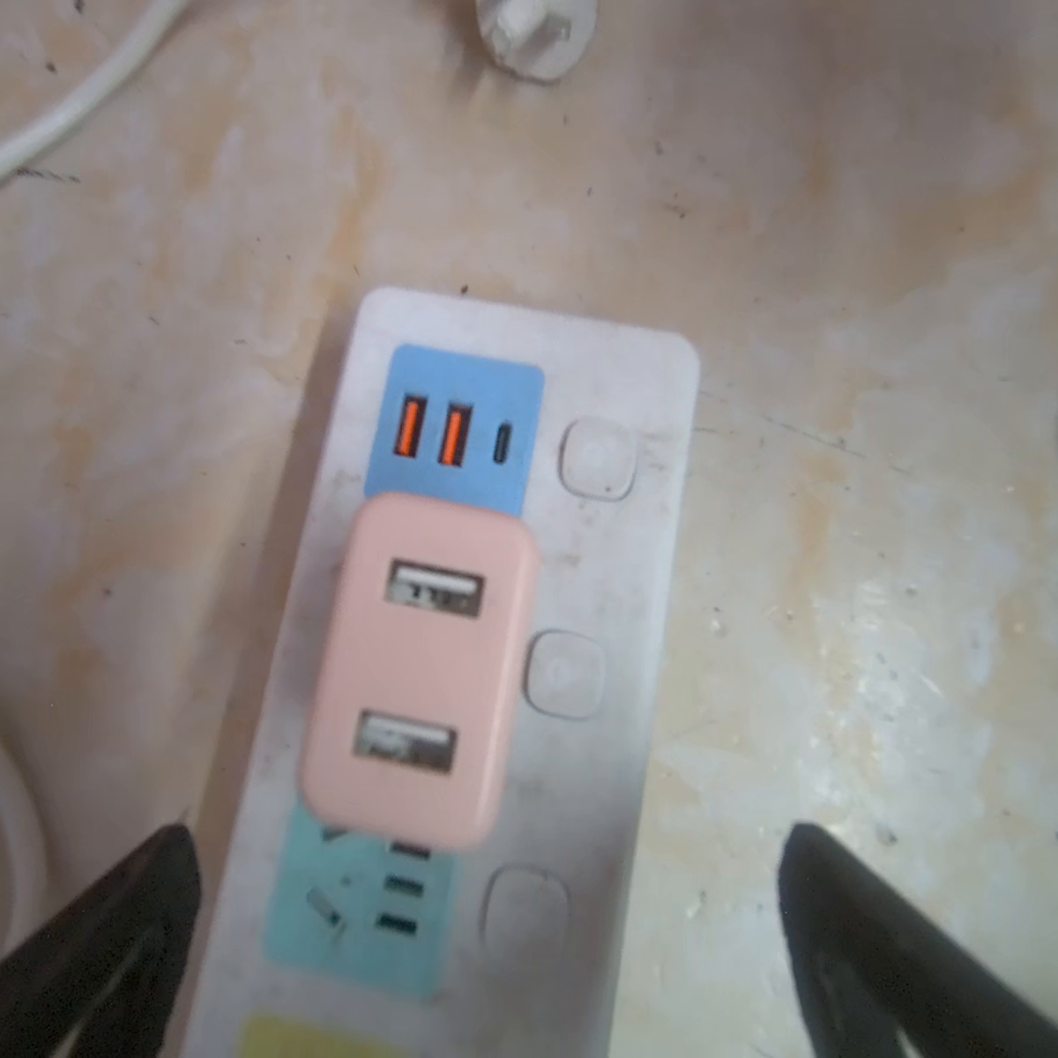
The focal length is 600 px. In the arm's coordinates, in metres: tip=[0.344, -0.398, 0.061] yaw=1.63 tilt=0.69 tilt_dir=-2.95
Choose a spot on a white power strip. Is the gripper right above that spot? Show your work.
White power strip: pixel (378, 949)
Spot straight below the gripper: (494, 832)
Gap right in the image ≈ -0.021 m
Gap up in the image ≈ -0.019 m
Image right, in the arm's axes = (cos(yaw), sin(yaw)) = (cos(1.63), sin(1.63)) = (-0.059, 0.998)
Image up, in the arm's axes = (-sin(yaw), cos(yaw)) = (-0.998, -0.059)
Move = gap right * image right + gap up * image up = -0.021 * (-0.059, 0.998) + (-0.019) * (-0.998, -0.059) = (0.020, -0.020) m
Goal = tip + move = (0.344, -0.398) + (0.020, -0.020) = (0.364, -0.418) m
Length of the move = sqrt(0.020^2 + (-0.020)^2) = 0.028 m
Lined up (within 0.02 m)? 0.028 >= 0.02, so no
